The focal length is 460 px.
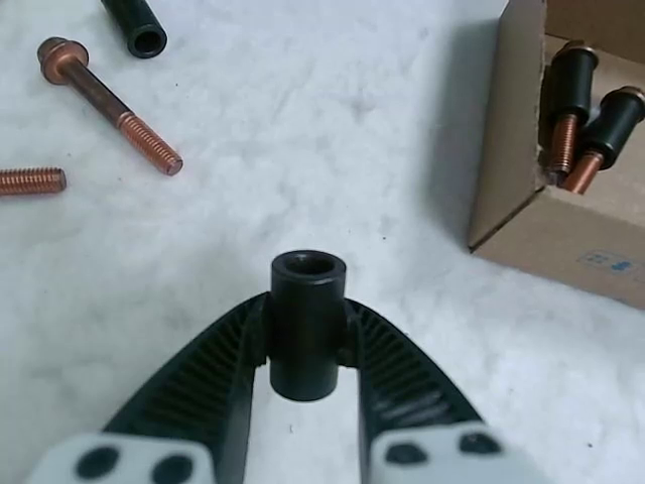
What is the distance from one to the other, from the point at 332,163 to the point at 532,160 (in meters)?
0.08

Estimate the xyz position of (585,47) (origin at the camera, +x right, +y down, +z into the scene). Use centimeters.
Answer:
(12.5, -8.8, 21.5)

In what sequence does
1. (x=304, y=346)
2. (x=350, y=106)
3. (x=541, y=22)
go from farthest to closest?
(x=350, y=106) > (x=541, y=22) > (x=304, y=346)

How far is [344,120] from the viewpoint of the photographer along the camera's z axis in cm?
20.2

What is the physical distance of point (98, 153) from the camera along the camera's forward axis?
0.618 feet

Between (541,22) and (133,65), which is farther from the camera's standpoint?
(133,65)

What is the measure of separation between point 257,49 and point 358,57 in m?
0.05

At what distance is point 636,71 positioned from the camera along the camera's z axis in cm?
22.8

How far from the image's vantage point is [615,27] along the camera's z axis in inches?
8.71

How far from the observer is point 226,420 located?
0.09m

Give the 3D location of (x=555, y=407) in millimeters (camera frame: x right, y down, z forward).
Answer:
(82, 60, 159)

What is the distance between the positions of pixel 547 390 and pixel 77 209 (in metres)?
0.19

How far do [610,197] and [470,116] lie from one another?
68 millimetres

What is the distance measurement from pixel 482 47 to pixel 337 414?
183mm

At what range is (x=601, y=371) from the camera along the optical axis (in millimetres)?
166

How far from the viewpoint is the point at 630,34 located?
8.70 inches

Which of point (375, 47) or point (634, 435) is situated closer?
point (634, 435)

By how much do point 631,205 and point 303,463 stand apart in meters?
0.17

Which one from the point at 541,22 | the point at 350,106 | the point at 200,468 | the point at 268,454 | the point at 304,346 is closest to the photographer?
the point at 200,468

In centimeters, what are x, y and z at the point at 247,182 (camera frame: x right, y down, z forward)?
(-2.9, -2.1, 18.6)

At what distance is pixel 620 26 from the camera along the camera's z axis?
220 millimetres

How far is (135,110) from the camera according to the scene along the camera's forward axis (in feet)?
0.65

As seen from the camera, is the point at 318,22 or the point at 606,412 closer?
the point at 606,412
